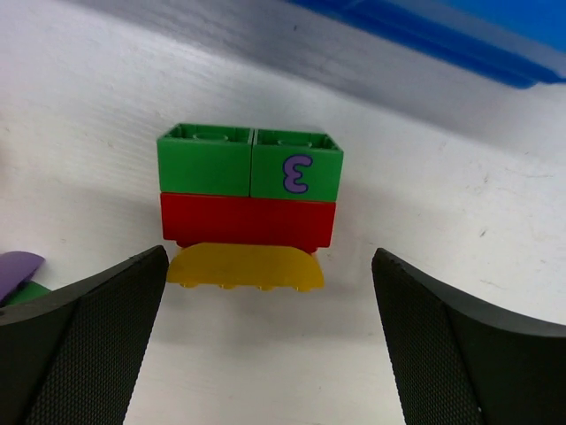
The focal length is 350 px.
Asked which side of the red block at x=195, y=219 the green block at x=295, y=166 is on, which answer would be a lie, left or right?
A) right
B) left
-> B) left
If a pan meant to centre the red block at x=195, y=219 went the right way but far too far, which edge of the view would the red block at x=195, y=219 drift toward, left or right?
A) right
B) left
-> A) right
